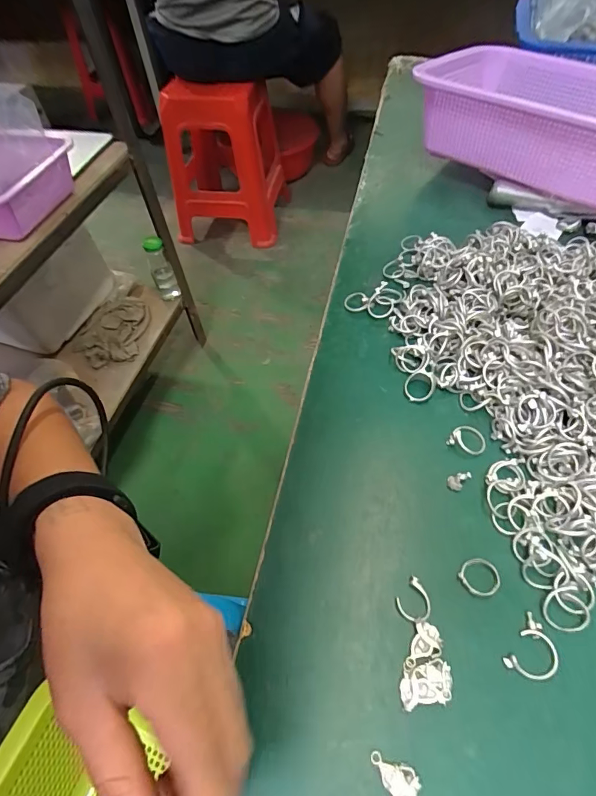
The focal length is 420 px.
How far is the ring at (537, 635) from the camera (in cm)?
21.4
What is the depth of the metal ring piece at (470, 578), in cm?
23.6
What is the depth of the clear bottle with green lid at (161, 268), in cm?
108.5
